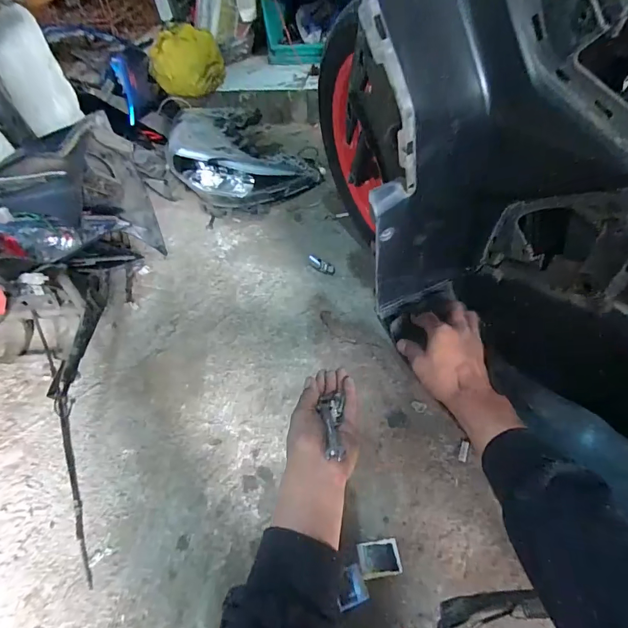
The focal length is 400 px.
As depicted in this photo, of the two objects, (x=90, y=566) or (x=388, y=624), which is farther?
(x=90, y=566)

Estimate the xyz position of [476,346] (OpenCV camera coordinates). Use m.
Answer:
(0.179, 0.036, 0.438)

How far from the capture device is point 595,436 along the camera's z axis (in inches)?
15.17

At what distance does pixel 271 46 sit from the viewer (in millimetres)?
1428

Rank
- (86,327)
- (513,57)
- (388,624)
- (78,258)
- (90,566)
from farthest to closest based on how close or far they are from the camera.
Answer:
(78,258) → (86,327) → (90,566) → (388,624) → (513,57)

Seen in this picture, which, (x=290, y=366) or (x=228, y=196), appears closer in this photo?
(x=290, y=366)

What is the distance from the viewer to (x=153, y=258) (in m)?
1.03

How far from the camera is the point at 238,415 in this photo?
0.75 meters

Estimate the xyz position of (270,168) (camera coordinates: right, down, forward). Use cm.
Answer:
(-11.7, -39.7, 107.8)

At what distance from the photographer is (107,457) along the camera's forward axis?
2.370 ft

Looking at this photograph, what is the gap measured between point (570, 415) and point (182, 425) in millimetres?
620

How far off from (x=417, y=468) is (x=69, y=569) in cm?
57.0

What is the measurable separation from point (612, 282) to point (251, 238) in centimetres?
85.2

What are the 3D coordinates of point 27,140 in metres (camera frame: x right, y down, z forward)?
(-0.603, -0.366, 0.835)

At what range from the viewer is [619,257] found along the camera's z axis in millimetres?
329

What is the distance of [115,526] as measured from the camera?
0.65 m

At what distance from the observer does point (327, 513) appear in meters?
0.33

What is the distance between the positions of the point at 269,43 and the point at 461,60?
4.593 feet

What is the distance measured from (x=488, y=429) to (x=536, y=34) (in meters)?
0.31

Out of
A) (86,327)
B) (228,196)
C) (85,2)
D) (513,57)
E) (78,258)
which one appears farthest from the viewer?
(85,2)

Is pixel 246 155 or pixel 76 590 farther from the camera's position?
pixel 246 155

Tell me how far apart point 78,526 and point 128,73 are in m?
1.28

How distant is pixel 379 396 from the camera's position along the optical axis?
29.57 inches
